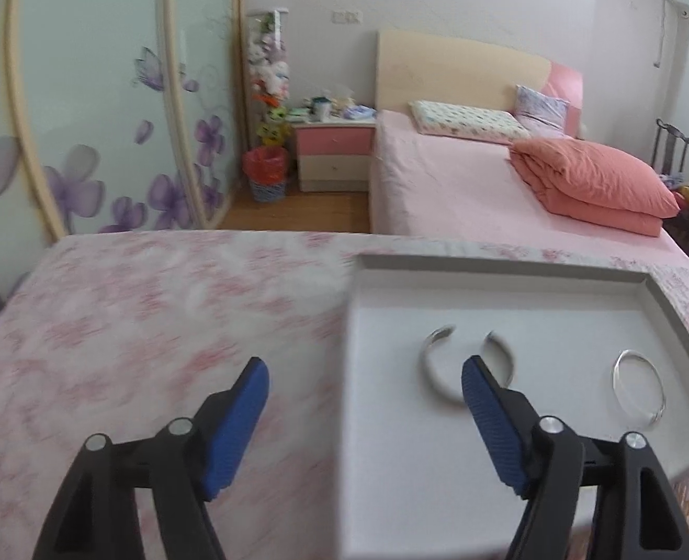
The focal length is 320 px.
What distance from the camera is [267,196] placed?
184.3 centimetres

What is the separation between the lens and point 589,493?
121mm

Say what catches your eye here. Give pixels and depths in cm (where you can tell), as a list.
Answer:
- thin silver bangle (637, 387)
- white tray (498, 269): 24.6 cm
- open silver cuff (438, 384): 18.8 cm

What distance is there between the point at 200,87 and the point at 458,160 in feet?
4.288

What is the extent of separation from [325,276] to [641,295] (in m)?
0.338

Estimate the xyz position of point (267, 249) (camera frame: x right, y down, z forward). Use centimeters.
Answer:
(-7.7, -3.0, 31.1)

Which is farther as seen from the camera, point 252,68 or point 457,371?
point 252,68

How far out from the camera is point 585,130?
173.4cm

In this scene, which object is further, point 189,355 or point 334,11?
point 334,11

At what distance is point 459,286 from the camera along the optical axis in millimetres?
252

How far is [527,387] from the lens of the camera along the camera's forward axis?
0.189 m

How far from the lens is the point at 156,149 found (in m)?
1.077

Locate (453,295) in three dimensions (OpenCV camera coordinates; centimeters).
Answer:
(8.8, 1.3, 25.0)

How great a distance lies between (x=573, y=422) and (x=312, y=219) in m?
1.656

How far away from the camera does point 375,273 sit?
0.252 meters

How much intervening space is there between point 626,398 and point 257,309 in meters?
0.310

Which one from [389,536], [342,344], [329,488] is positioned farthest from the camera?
[342,344]

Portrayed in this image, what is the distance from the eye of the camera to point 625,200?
2.721ft
